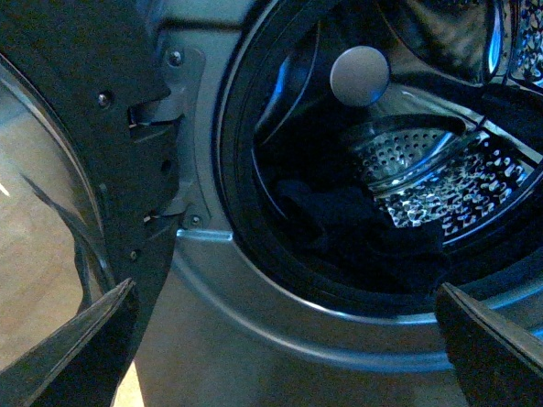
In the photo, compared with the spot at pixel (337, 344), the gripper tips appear higher.
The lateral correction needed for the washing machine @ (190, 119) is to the left.
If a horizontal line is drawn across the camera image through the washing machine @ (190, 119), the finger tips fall below it.
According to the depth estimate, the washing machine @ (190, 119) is 11.7 inches from the camera.
